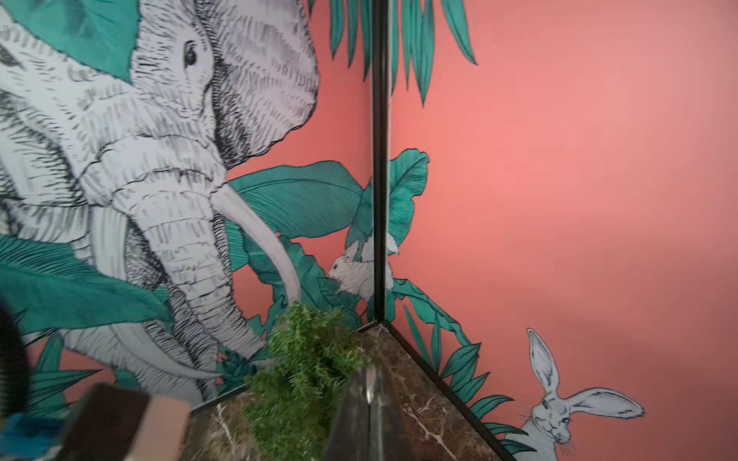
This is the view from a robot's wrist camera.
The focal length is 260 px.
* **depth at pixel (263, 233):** 63.1 cm
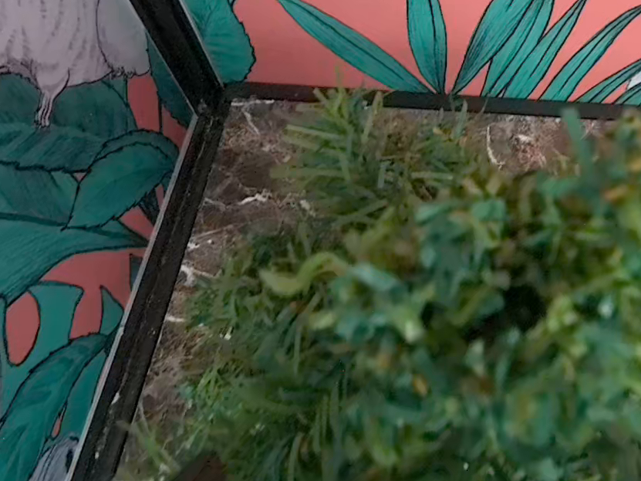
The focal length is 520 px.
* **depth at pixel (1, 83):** 39.4 cm
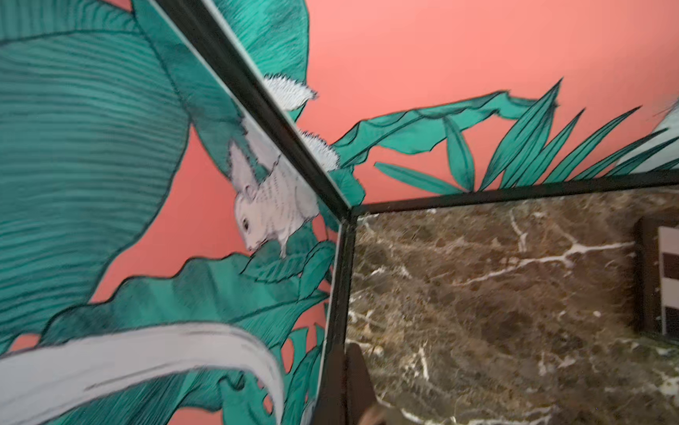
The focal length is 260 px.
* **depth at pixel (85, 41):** 21.7 cm
